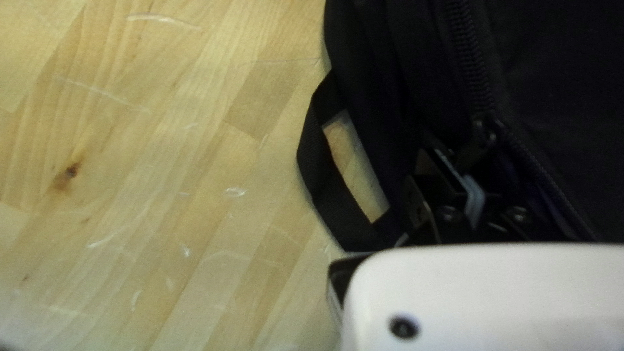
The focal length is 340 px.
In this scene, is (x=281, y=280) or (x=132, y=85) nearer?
(x=132, y=85)

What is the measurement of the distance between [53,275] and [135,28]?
0.135m

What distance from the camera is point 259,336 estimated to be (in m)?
0.218

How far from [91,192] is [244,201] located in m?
0.081

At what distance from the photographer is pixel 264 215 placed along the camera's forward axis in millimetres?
214

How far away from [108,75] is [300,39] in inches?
4.42

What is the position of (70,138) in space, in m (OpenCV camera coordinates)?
(-0.119, -0.016, 0.174)

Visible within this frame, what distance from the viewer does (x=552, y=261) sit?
84mm

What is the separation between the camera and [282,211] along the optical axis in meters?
0.218

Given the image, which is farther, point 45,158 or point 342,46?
point 342,46

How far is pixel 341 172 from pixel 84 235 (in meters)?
0.154

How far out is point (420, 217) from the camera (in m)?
0.133

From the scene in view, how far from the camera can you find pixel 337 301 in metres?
0.093

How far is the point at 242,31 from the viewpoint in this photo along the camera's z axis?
0.665 ft

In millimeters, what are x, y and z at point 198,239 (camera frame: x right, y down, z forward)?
(-62, 40, 200)

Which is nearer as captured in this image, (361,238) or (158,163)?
(158,163)

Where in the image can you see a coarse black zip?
(464, 39)

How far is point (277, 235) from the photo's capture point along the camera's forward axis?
0.218 m
